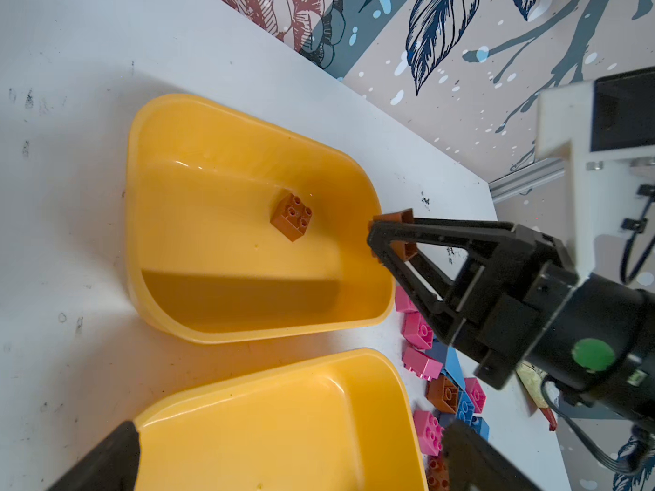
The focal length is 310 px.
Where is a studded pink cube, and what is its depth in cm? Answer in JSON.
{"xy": [418, 333], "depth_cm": 39.0}
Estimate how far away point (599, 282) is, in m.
0.161
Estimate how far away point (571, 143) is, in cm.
14.8
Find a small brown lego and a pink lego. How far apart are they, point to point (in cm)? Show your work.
Small brown lego: at (290, 218), depth ≈ 30.8 cm
Pink lego: at (420, 364), depth ≈ 38.0 cm
Difference across the image ≈ 22.3 cm
Depth difference = 38.0 - 30.8 = 7.2 cm
Straight-line distance = sqrt(difference across the image^2 + depth difference^2) = sqrt(22.3^2 + 7.2^2) = 23.4 cm
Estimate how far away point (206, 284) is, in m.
0.258
